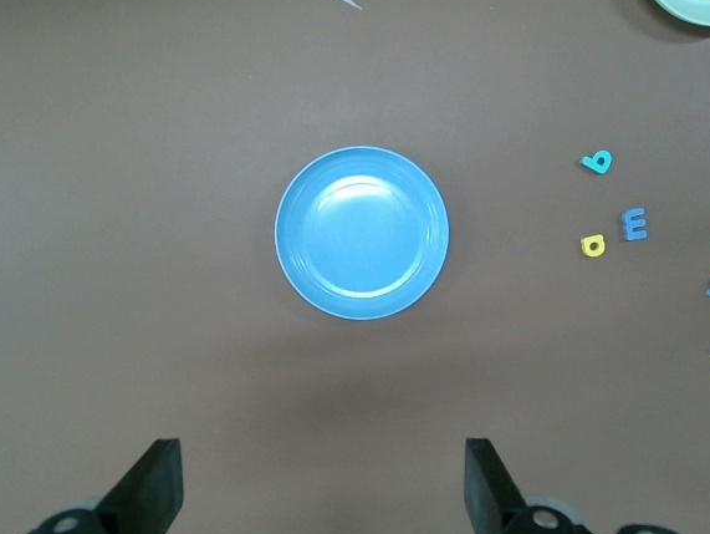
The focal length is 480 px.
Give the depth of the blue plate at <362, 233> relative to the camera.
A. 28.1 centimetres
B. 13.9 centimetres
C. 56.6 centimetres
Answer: C. 56.6 centimetres
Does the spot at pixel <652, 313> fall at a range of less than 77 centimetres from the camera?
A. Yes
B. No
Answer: A. Yes
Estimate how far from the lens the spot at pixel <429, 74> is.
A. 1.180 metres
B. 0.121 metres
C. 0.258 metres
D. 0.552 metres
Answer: D. 0.552 metres
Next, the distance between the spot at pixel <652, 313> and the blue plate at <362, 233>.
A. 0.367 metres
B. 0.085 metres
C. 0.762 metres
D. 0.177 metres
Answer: A. 0.367 metres
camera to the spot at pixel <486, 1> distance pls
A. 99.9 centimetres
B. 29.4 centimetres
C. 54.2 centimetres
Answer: C. 54.2 centimetres
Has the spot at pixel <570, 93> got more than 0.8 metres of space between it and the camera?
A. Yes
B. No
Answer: B. No
